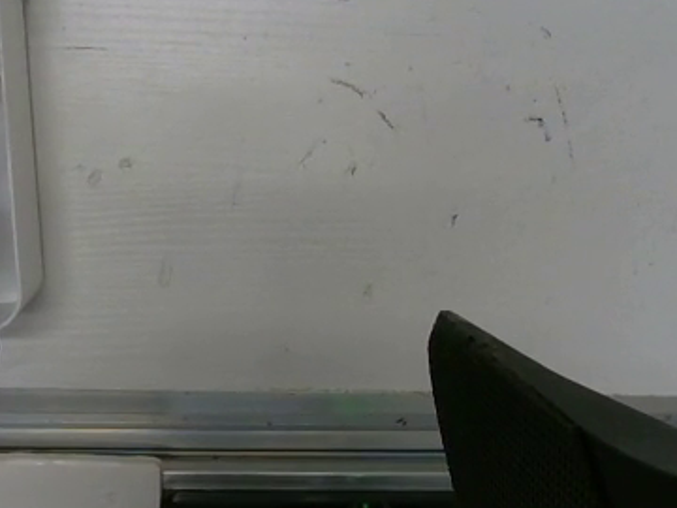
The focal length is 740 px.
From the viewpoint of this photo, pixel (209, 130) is 0.316 metres away.
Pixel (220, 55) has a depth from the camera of 0.310 metres.
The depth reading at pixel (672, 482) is 0.071 metres.
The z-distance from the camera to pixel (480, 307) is 0.351 metres.
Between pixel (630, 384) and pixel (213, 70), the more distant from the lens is pixel (630, 384).
